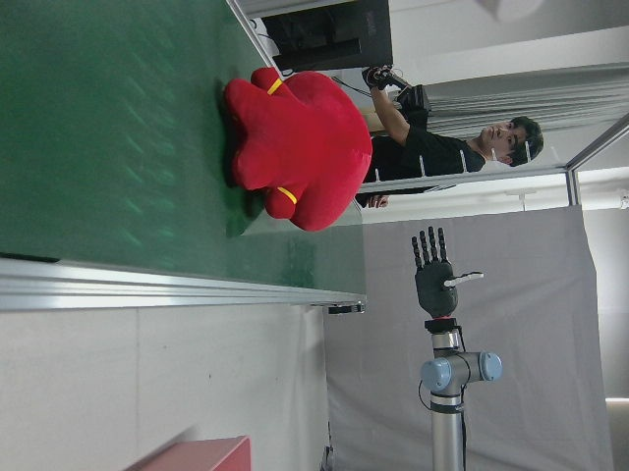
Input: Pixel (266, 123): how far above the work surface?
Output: 3.1cm
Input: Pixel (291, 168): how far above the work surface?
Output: 4.3cm
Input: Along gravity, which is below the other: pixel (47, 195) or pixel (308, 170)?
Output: pixel (47, 195)
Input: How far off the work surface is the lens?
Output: 13.8cm
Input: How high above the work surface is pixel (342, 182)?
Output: 8.3cm
